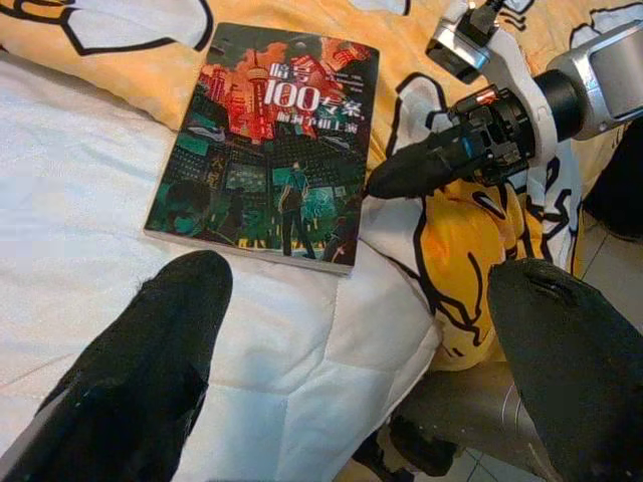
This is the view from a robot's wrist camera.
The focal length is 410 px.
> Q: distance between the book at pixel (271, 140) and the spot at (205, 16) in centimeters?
13.0 centimetres.
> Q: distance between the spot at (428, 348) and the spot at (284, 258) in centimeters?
16.5 centimetres.
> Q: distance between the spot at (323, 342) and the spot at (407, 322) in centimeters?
7.7 centimetres.
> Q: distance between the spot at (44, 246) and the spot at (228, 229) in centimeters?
11.2 centimetres.
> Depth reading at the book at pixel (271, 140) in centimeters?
29.7 centimetres.
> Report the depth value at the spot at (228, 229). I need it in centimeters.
27.3 centimetres.
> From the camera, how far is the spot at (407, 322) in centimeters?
31.5 centimetres.
